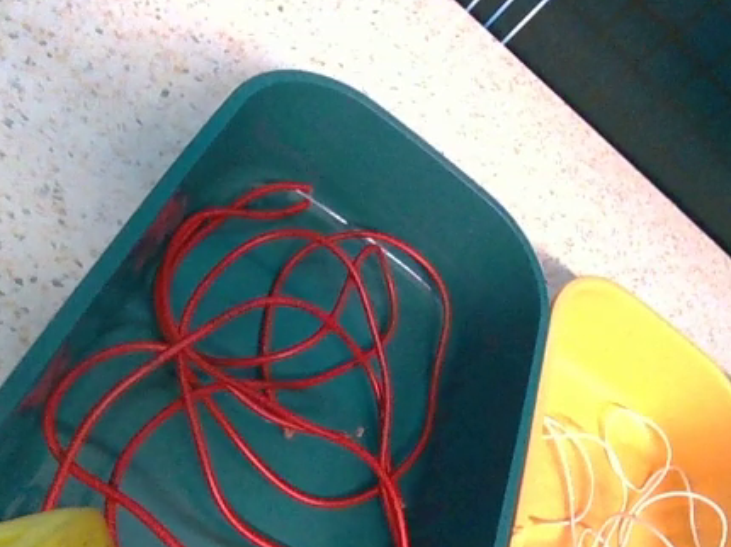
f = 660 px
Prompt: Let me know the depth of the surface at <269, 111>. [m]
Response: 0.282 m

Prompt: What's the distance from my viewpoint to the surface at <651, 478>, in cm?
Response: 37.2 cm

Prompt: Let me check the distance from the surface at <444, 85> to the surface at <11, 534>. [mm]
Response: 402 mm

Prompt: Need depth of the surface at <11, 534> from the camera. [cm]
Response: 8.5 cm

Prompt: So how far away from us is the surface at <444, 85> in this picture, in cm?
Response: 44.2 cm

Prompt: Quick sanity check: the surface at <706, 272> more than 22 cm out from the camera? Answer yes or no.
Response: yes

